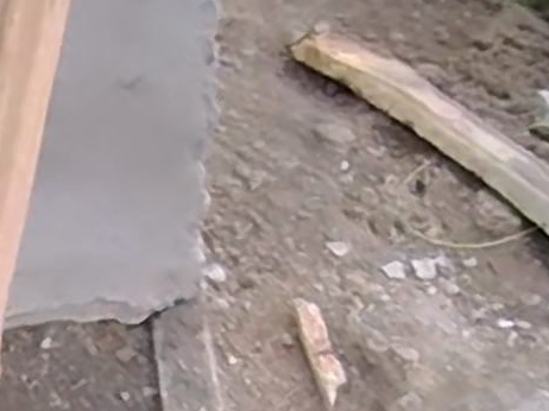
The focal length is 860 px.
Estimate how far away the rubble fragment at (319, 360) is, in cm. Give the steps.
Edge pixels: (294, 299), (335, 402)
Physical size ≈ 20.7 cm
Apparent size = √((335 − 294)² + (402 − 299)²) = 111 px
Distance = focal length × physical size / apparent size = 860 × 20.7 / 111 = 160.4 cm
